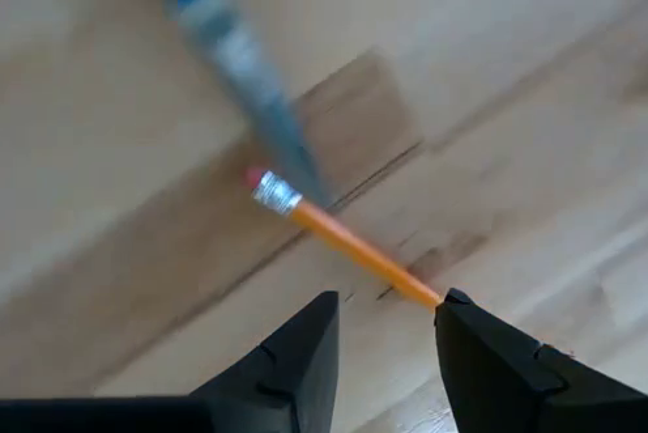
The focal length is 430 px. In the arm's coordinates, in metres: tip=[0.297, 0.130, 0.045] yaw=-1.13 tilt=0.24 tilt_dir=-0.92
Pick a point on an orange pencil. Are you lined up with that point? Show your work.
Orange pencil: pixel (345, 242)
Going straight down, the gripper lands at: (351, 247)
Gap right in the picture ~ -0.002 m
Gap up in the picture ~ 0.002 m
Picture right, in the arm's axes = (cos(yaw), sin(yaw)) = (cos(-1.13), sin(-1.13)) = (0.427, -0.904)
Picture up, in the arm's axes = (-sin(yaw), cos(yaw)) = (0.904, 0.427)
Move = gap right * picture right + gap up * picture up = -0.002 * (0.427, -0.904) + 0.002 * (0.904, 0.427) = (0.001, 0.003) m
Target = tip + move = (0.297, 0.130) + (0.001, 0.003) = (0.298, 0.133) m
Length of the move = sqrt(0.001**2 + 0.003**2) = 0.003 m
Lined up (within 0.02 m)? 0.003 < 0.02, so yes
